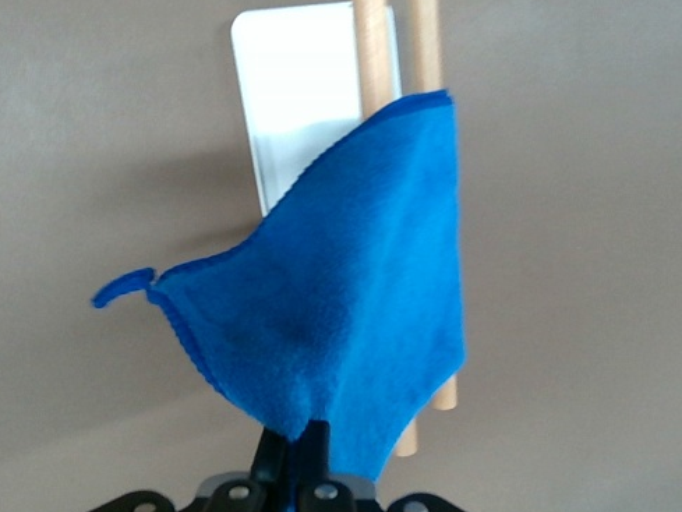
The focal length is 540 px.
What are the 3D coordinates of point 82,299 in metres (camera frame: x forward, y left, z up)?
(0.326, 0.158, -0.027)

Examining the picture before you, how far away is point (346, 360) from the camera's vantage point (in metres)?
0.148

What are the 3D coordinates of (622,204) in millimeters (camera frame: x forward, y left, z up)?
(459, -237, 43)

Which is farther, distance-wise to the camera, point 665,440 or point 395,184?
point 665,440

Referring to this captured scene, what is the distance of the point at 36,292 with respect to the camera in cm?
31.7

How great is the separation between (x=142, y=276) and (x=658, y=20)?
0.437 meters

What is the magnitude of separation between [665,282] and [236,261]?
1.532ft

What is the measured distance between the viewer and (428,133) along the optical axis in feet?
0.673

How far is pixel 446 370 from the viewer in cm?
22.4

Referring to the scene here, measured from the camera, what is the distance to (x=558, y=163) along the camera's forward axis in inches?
16.88

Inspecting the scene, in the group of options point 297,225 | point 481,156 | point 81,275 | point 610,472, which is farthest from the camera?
point 610,472

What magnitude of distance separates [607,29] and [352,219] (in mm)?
362

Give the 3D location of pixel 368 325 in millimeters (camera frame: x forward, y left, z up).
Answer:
(162, -8, -21)

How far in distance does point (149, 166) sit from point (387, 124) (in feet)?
0.605

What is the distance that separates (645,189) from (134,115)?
40.9 centimetres

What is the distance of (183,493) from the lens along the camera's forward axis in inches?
14.64

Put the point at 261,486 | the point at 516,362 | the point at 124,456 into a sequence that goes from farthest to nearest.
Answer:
1. the point at 516,362
2. the point at 124,456
3. the point at 261,486

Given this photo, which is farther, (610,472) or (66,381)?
(610,472)

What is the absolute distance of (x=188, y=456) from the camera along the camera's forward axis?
0.368 metres

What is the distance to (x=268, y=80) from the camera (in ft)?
1.099

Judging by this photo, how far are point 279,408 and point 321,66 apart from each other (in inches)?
10.14

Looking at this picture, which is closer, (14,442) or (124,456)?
(14,442)

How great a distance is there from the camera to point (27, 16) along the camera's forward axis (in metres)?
0.291
